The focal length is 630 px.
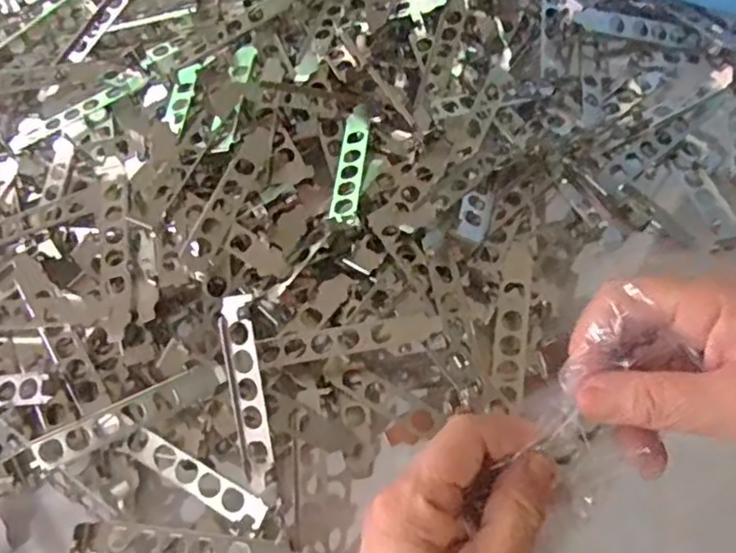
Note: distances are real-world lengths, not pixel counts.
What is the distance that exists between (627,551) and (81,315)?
1.085 feet

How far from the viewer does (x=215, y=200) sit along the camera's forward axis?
39.4 centimetres

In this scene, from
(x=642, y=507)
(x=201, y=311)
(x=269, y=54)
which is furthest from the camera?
(x=269, y=54)

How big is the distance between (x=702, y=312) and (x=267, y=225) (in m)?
0.244

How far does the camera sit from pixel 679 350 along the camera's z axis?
0.284m

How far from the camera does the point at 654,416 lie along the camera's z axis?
0.266 meters

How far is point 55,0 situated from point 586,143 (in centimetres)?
47.9

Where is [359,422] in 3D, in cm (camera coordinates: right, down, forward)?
(-0.5, 8.6, 37.2)

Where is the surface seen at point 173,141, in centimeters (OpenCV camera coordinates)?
(-12.6, -8.7, 41.0)

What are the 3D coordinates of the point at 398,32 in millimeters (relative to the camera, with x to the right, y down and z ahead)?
(24, -188, 488)

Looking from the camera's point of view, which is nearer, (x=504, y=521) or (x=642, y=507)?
(x=504, y=521)

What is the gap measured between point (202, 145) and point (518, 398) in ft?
0.826

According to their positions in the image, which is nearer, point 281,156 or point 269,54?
point 281,156

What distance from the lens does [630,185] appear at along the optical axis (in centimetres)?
43.4

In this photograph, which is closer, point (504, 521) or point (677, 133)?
point (504, 521)

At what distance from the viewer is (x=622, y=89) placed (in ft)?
1.538

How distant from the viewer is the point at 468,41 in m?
0.474

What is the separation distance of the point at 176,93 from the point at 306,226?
0.543ft

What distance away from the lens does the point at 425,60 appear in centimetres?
47.3

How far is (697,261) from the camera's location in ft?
1.344

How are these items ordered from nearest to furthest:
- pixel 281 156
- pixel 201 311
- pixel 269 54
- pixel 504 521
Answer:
pixel 504 521, pixel 201 311, pixel 281 156, pixel 269 54

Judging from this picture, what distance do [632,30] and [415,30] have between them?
0.534 ft

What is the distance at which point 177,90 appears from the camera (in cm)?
47.2
